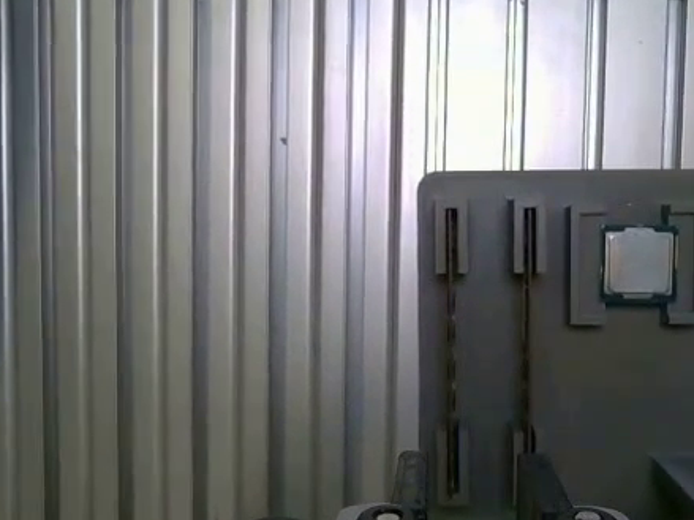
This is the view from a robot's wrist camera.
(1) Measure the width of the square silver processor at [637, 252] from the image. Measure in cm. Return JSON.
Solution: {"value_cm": 3.3}
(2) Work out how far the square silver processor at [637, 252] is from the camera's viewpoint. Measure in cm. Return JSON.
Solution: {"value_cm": 29.3}
